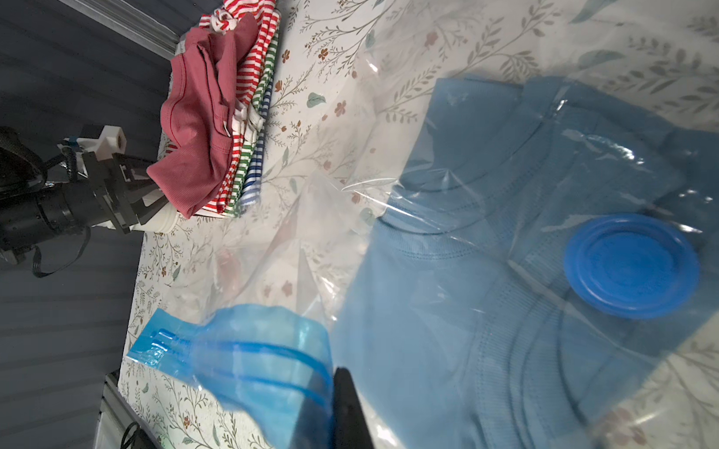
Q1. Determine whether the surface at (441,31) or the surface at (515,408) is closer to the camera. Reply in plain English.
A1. Between the surface at (515,408) and the surface at (441,31), the nearer to the camera turns out to be the surface at (515,408).

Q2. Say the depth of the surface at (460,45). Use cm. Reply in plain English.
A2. The camera sees the surface at (460,45) at a depth of 25.8 cm.

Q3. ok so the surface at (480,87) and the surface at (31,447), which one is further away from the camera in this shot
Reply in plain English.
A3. As for the surface at (480,87) and the surface at (31,447), the farther away is the surface at (31,447).

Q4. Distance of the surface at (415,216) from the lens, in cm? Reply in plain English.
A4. Looking through the camera, the surface at (415,216) is about 26.0 cm away.

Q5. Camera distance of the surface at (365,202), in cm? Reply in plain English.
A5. The range from the camera to the surface at (365,202) is 29.2 cm.

